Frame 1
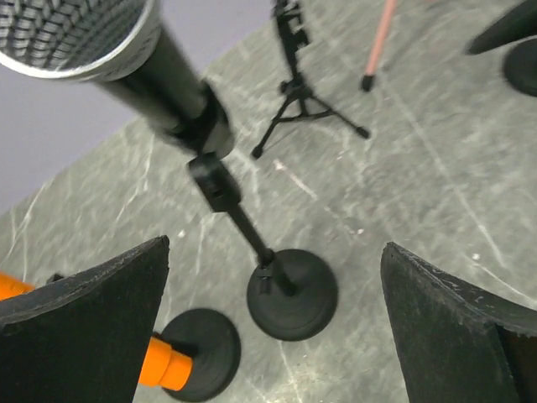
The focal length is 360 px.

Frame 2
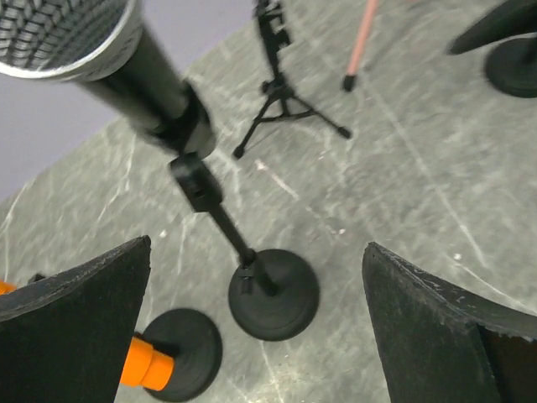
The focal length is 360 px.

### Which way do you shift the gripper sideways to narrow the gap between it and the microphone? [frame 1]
Left

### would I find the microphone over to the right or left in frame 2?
Left

